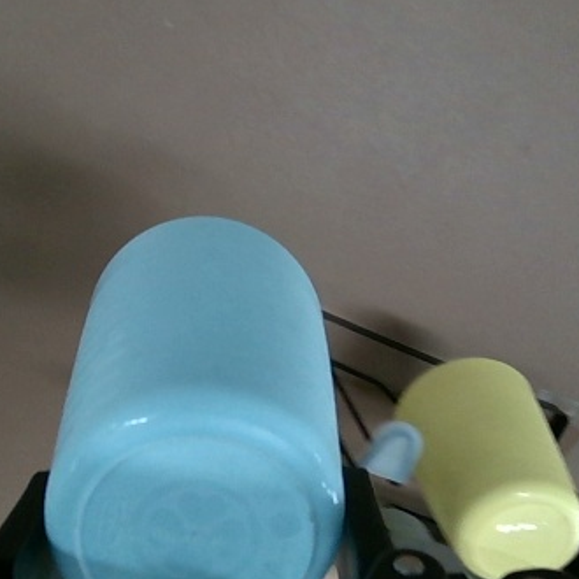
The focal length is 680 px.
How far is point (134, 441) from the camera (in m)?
0.122
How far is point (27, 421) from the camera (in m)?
0.421
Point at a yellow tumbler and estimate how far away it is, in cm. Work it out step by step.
Pixel: (492, 472)
Opposite edges: (424, 496), (555, 444)
Apparent size = √((555 - 424)² + (496 - 444)²) = 141 px
Physical size ≈ 6.5 cm
Depth = focal length × physical size / apparent size = 680 × 6.5 / 141 = 31.3 cm
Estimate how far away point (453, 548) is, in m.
0.304
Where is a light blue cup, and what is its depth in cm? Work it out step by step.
Pixel: (195, 506)
Opposite edges: (66, 405), (339, 460)
Apparent size = √((339 - 66)² + (460 - 405)²) = 278 px
Physical size ≈ 5.6 cm
Depth = focal length × physical size / apparent size = 680 × 5.6 / 278 = 13.7 cm
